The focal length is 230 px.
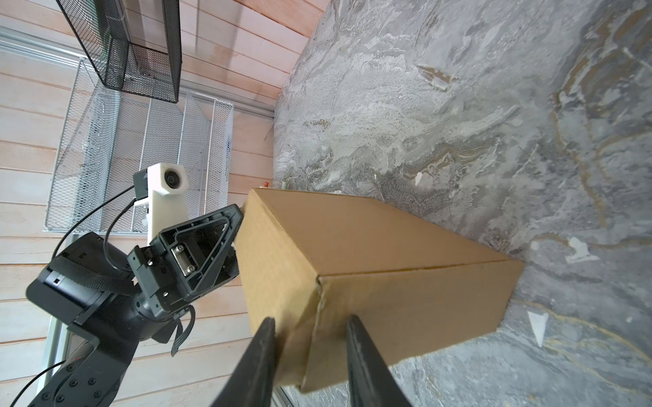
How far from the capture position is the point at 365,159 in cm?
30.5

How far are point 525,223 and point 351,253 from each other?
0.428 feet

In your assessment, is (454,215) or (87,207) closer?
(454,215)

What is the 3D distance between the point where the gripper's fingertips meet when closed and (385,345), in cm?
4.4

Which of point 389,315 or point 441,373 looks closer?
point 389,315

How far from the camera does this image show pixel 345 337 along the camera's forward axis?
96mm

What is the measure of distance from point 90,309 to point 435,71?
0.405 metres

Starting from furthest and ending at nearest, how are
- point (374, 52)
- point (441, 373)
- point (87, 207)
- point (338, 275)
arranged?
point (87, 207), point (374, 52), point (441, 373), point (338, 275)

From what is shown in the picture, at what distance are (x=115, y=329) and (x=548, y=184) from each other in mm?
394

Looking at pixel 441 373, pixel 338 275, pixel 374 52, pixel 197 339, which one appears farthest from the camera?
pixel 197 339

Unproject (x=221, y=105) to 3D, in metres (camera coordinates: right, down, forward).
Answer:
(-0.226, -0.223, 0.584)

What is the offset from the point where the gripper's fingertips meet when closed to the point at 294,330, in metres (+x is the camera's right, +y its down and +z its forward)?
(-0.005, -0.004, -0.008)

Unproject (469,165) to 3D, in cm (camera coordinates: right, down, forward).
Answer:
(13.1, -2.6, 18.6)

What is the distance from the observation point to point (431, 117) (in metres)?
0.221

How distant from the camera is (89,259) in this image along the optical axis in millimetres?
233

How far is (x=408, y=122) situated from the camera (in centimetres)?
24.5

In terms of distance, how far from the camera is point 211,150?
556mm

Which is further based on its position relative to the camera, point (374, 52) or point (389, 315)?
point (374, 52)

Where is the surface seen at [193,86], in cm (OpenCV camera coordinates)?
(-33.2, -30.1, 65.6)

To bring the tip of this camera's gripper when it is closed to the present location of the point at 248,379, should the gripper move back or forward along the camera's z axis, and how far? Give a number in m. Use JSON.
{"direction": "back", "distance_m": 0.031}

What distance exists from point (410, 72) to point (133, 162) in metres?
0.670

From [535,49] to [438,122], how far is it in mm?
72

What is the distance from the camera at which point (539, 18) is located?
0.154 meters

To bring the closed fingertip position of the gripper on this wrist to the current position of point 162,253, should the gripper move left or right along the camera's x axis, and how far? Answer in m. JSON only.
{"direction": "left", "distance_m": 0.135}

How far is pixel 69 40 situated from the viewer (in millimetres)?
539

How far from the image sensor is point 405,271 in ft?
0.336

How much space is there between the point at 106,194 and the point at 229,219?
0.538m
